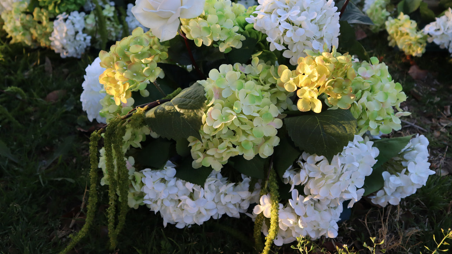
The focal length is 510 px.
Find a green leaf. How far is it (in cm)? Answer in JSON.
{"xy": [322, 132], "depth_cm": 71.1}
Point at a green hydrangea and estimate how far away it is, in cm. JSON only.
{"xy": [238, 114], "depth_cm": 69.7}
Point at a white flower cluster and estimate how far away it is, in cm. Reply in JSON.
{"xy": [194, 197], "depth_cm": 79.6}
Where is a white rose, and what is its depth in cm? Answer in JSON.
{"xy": [166, 2], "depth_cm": 65.9}
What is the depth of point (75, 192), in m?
0.959
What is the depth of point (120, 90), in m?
0.733
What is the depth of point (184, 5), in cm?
67.5
